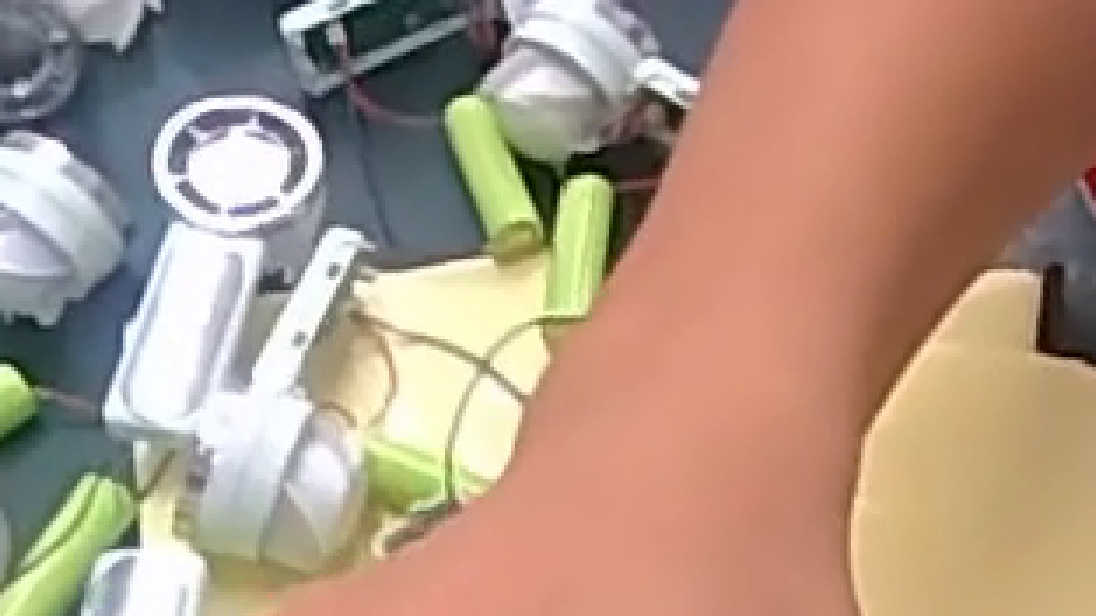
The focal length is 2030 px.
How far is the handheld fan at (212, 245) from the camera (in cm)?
48.8
